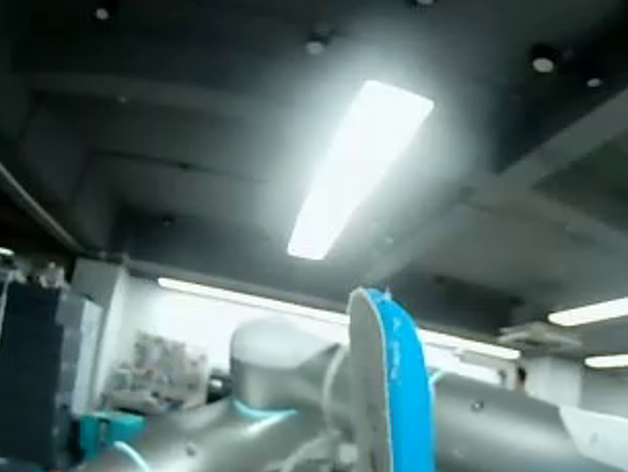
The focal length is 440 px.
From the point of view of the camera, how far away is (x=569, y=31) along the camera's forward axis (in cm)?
171.1

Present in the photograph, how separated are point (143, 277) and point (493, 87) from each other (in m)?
4.74

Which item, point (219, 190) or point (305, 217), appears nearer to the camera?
point (305, 217)

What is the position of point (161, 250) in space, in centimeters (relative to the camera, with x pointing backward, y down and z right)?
(-520.8, 10.1, -189.9)

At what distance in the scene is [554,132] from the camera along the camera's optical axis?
199.4 centimetres

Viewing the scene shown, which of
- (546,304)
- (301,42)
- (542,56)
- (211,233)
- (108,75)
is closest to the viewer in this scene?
(542,56)

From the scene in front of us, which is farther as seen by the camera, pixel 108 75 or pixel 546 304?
pixel 546 304

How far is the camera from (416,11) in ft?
6.43

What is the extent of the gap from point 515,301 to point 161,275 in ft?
14.37

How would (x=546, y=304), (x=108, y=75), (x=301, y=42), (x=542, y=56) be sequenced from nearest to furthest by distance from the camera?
(x=542, y=56) < (x=301, y=42) < (x=108, y=75) < (x=546, y=304)

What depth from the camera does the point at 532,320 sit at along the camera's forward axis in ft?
15.30

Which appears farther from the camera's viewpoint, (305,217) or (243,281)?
(243,281)

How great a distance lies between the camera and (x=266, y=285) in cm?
505.8

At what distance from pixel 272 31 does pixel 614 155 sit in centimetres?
225.3

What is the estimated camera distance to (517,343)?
4.73 m

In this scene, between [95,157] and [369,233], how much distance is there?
9.694ft

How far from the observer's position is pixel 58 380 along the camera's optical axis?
1465mm

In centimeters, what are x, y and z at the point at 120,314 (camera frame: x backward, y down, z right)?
(-522.4, 86.4, -254.9)

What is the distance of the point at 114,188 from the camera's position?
15.250 feet

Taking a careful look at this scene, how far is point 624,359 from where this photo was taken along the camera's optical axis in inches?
175.48

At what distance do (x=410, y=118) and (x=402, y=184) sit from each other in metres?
1.28

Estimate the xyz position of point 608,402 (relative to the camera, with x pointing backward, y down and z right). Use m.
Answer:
(-4.272, 1.983, 3.691)

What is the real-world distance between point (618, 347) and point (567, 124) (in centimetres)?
447.6
